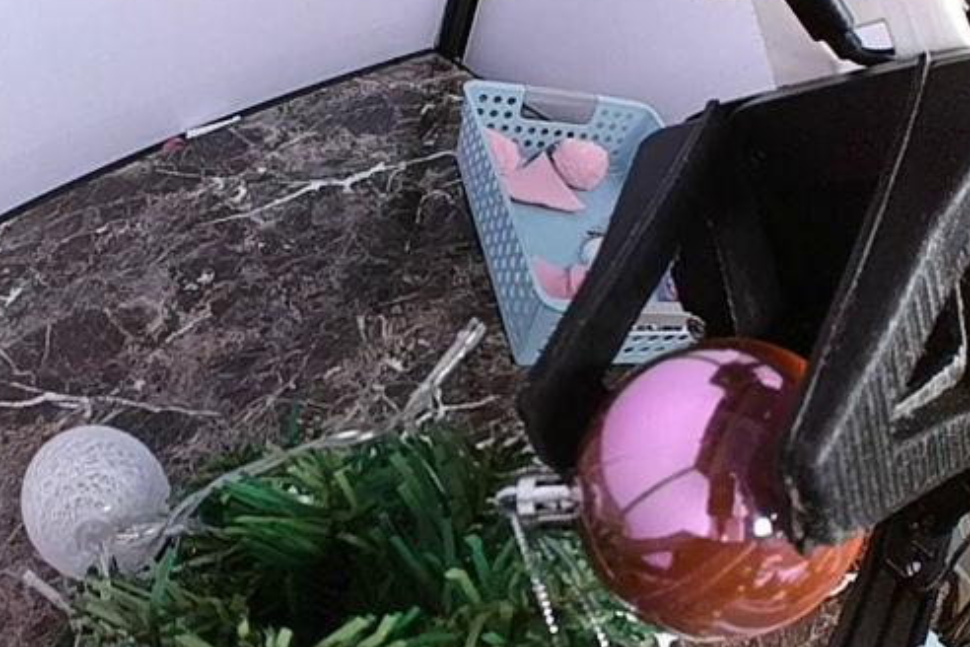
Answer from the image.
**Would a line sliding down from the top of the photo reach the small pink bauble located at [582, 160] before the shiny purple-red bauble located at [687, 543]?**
Yes

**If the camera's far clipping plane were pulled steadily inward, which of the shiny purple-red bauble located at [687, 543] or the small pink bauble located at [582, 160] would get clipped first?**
The small pink bauble

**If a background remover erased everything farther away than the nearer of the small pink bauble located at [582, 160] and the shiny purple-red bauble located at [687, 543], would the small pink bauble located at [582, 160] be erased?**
Yes

